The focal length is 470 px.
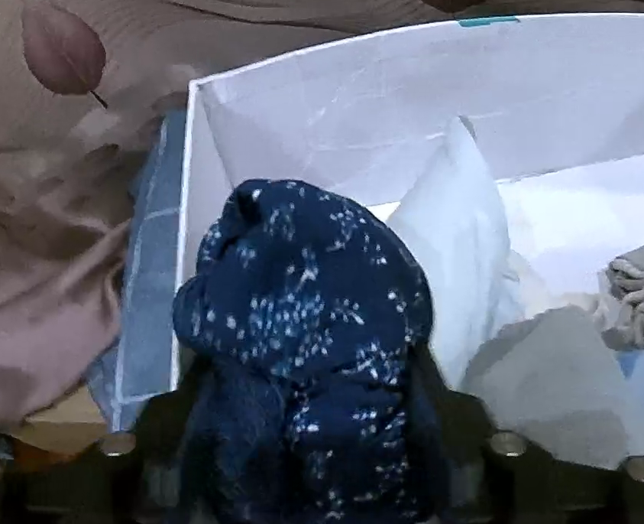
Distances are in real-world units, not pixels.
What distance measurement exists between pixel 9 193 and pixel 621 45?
1.619 ft

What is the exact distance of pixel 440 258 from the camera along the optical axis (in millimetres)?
136

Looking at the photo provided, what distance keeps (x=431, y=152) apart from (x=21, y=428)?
22.82 inches

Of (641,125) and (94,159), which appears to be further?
(94,159)

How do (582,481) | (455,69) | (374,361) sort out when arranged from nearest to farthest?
(582,481), (374,361), (455,69)

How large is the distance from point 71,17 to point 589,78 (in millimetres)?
341

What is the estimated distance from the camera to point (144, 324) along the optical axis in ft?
0.84

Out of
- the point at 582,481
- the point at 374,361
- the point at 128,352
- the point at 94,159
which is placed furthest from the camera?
the point at 94,159

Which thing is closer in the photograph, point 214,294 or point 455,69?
point 214,294

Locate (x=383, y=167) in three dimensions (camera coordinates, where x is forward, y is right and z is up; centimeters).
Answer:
(25.6, 3.5, 5.2)

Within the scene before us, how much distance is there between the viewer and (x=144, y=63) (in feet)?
1.06

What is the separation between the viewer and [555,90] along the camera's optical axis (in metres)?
0.22

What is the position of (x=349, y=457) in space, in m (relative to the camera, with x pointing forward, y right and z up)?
(0.093, 0.006, -0.041)

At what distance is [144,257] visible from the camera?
282 millimetres

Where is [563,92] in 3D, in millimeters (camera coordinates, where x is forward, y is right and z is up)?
(223, 135, 91)

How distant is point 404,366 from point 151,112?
34.4 cm

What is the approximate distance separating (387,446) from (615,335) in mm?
145

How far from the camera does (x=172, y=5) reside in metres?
0.27

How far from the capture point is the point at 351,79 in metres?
0.21

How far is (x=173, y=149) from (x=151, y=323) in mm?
149

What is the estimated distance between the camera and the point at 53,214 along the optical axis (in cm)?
42.0

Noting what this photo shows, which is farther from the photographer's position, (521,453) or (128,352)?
(128,352)

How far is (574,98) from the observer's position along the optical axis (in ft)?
0.75
